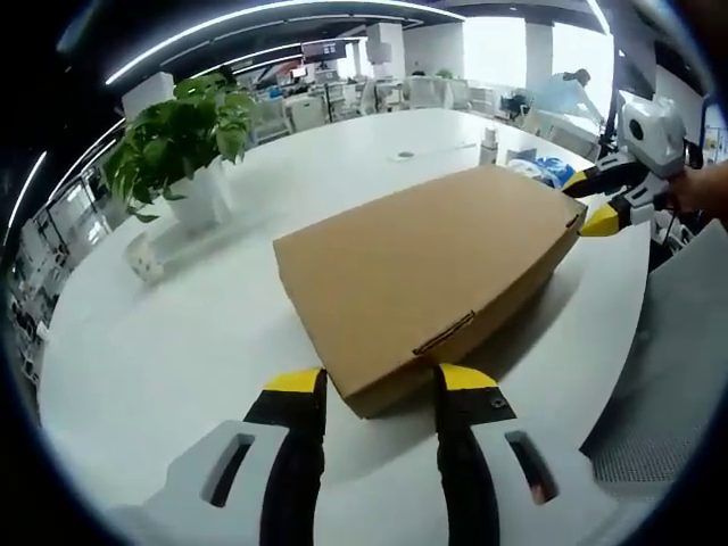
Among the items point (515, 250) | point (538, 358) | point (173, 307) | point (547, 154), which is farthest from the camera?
point (547, 154)

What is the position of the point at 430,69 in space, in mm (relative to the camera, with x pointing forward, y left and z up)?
(4463, -1405, 4845)

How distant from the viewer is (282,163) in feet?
2.025

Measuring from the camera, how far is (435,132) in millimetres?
712

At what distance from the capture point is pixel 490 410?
6.5 cm

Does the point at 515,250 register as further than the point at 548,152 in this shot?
No

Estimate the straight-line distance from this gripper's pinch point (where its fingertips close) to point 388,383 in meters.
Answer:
0.022

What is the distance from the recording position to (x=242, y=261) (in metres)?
0.327

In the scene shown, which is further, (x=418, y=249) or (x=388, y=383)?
(x=418, y=249)

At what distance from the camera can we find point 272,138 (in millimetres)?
2531

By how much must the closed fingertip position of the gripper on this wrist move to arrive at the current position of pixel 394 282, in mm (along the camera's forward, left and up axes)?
(17, -14, 39)

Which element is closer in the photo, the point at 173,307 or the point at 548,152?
the point at 173,307

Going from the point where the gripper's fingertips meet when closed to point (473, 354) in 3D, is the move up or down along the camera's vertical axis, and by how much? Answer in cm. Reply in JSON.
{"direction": "down", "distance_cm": 3.6}

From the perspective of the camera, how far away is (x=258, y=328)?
244 millimetres

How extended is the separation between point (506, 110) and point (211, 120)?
504.0 centimetres

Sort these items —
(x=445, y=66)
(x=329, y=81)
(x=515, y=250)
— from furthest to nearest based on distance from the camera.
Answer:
(x=445, y=66), (x=329, y=81), (x=515, y=250)

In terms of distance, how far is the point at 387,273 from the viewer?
14.7 cm

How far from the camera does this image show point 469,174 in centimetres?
24.4

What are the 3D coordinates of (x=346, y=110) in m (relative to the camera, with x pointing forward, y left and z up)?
(2.819, 0.385, 2.097)

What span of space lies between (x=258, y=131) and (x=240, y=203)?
105.61 inches

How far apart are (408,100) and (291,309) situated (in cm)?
322.5

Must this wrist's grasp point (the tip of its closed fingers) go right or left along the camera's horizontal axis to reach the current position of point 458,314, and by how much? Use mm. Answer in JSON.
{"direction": "right", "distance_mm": 47}

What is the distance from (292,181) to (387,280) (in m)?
0.459

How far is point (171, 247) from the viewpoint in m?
0.387

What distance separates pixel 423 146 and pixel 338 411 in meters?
0.643

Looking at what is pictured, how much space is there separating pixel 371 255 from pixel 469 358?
0.137m

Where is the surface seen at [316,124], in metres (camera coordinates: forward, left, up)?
(2.720, 0.755, 1.822)
